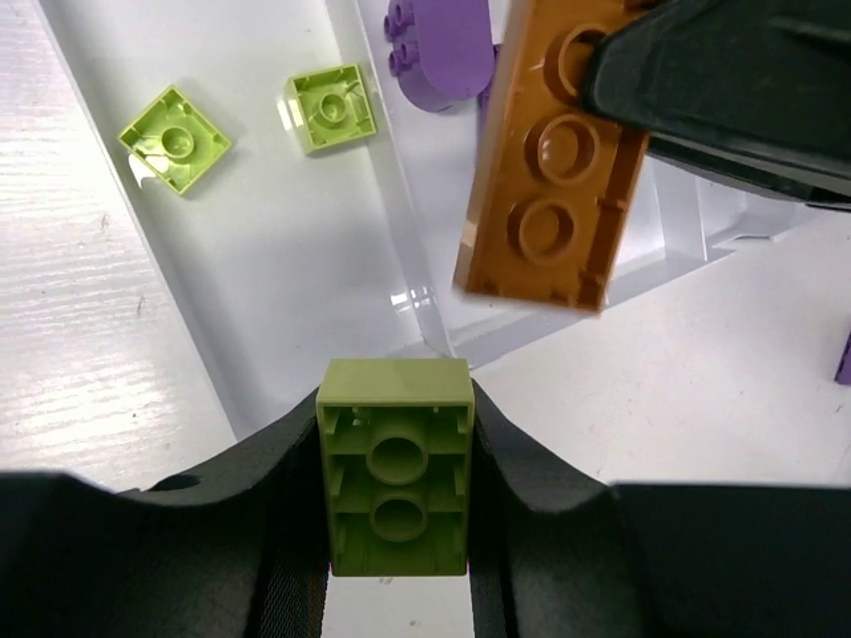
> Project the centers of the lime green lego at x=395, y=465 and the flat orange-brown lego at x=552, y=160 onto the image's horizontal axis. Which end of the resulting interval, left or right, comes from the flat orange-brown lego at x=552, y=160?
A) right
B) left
A
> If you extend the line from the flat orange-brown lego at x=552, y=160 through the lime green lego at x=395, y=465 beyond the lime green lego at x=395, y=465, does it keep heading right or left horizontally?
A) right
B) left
B
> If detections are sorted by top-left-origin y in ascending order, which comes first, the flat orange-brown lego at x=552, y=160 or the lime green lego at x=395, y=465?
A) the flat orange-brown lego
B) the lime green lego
A
